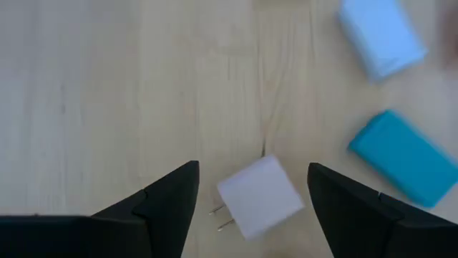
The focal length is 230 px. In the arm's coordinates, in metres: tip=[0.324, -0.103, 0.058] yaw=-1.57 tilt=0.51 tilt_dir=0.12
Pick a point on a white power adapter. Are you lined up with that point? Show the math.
White power adapter: pixel (259, 196)
Spot straight below the gripper: (251, 170)
Offset right in the image ≈ 0.005 m
Offset up in the image ≈ -0.017 m
Image right, in the arm's axes = (cos(yaw), sin(yaw)) = (cos(-1.57), sin(-1.57)) = (0.001, -1.000)
Image up, in the arm's axes = (-sin(yaw), cos(yaw)) = (1.000, 0.001)
Move = offset right * image right + offset up * image up = 0.005 * (0.001, -1.000) + (-0.017) * (1.000, 0.001) = (-0.017, -0.005) m
Target = tip + move = (0.324, -0.103) + (-0.017, -0.005) = (0.307, -0.108) m
Distance to move = sqrt((-0.017)^2 + (-0.005)^2) = 0.018 m
Lined up (within 0.02 m)? 0.018 < 0.02, so yes
